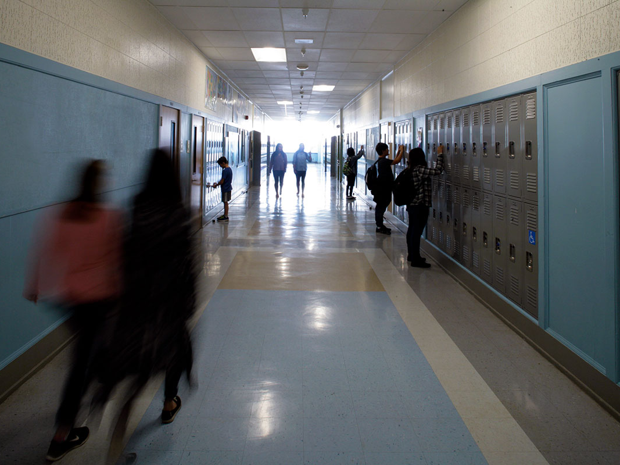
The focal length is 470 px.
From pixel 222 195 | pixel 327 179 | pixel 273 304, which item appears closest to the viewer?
pixel 273 304

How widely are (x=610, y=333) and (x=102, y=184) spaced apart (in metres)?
2.71

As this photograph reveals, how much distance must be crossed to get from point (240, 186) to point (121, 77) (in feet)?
30.5

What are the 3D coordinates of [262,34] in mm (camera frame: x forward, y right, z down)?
(6577, -662, -2783)

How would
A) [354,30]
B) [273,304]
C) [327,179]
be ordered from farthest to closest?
[327,179], [354,30], [273,304]

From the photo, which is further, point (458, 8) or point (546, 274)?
point (458, 8)

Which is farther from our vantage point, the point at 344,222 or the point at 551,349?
the point at 344,222

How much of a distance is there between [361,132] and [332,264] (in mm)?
8279

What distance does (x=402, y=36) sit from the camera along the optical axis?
658 cm

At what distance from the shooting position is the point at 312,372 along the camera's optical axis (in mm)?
2928

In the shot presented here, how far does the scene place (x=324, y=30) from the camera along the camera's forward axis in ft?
20.8

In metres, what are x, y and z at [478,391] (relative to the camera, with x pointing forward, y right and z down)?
(2.73, 0.97, 0.92)

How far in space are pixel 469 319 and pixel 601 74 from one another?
2100 millimetres

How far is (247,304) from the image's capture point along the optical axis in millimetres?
4202

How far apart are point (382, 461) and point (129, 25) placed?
452 centimetres

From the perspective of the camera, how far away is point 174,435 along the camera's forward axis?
2267 mm

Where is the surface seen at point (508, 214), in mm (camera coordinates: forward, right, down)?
(3903, 1635, -146)

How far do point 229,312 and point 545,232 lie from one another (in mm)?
2515

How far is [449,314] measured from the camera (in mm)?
4039

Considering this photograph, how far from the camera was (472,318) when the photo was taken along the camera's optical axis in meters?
3.97

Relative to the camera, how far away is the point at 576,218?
291 centimetres

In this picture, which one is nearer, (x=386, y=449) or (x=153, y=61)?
(x=386, y=449)

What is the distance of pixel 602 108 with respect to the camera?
2.57m
